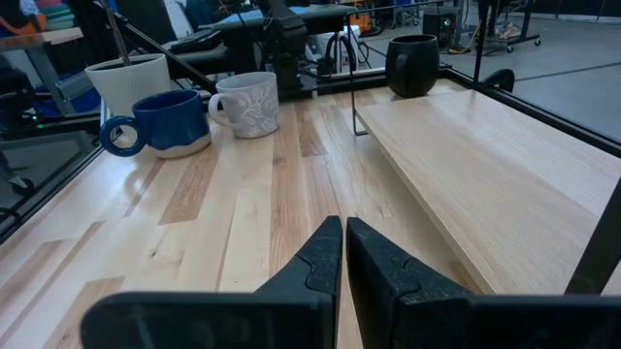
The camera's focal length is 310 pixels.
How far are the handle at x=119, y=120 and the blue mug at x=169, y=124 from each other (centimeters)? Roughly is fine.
8
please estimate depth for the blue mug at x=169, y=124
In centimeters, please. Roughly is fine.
51
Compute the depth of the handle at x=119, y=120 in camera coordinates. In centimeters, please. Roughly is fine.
51
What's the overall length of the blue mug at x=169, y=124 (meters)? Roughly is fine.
0.17
